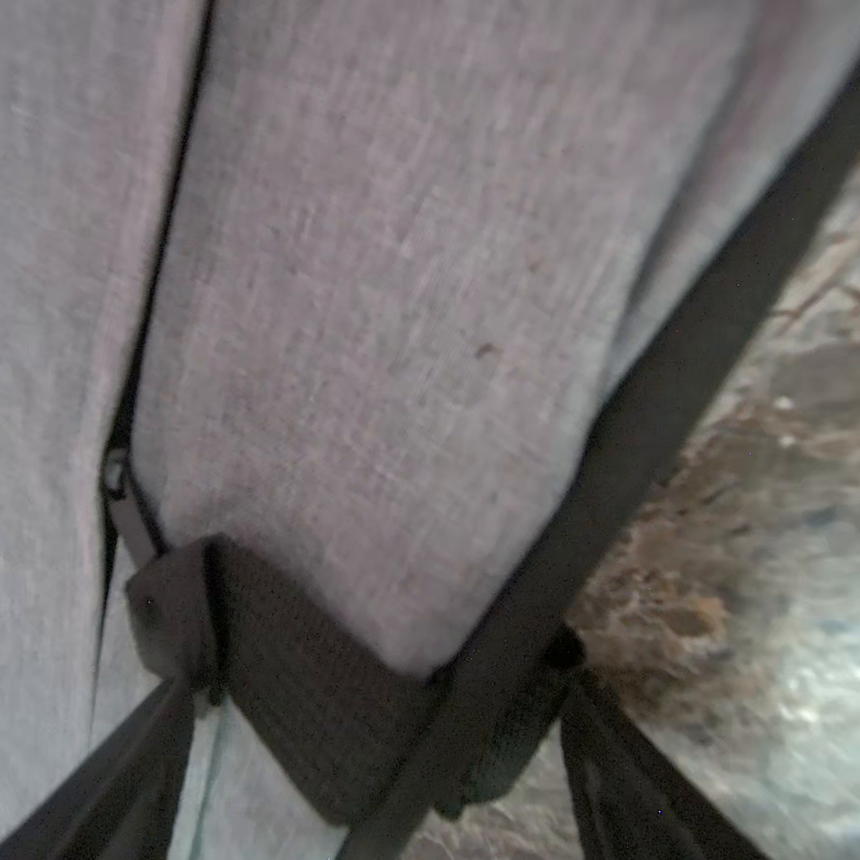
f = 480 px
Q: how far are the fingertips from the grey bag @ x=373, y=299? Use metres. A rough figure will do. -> approx. 0.07m
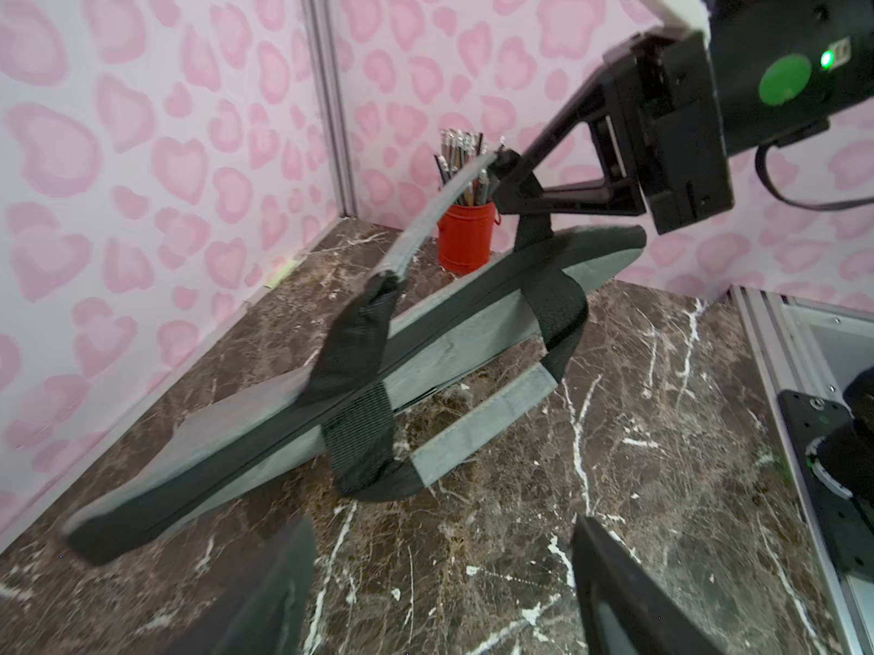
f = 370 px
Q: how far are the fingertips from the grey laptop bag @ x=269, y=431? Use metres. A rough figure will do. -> approx. 0.12m
